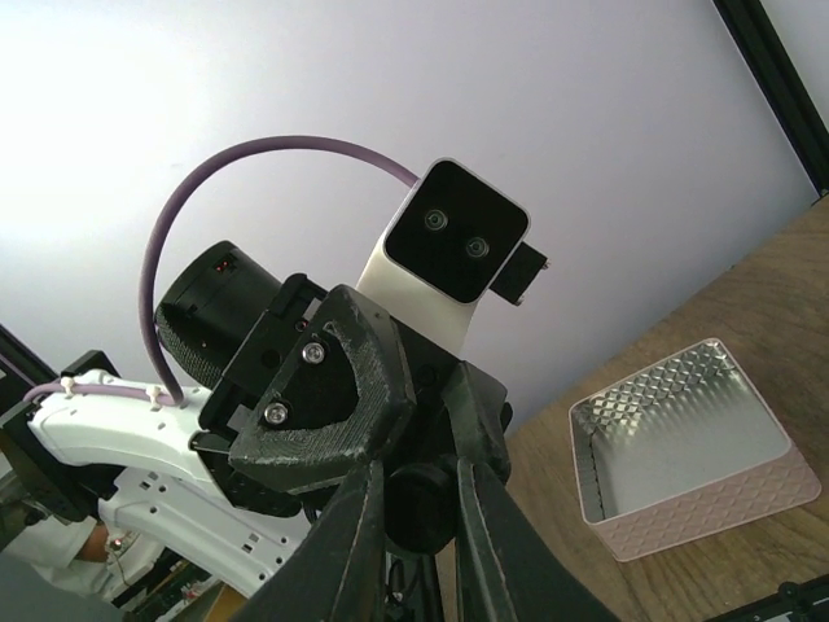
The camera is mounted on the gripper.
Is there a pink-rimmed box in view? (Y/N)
Y
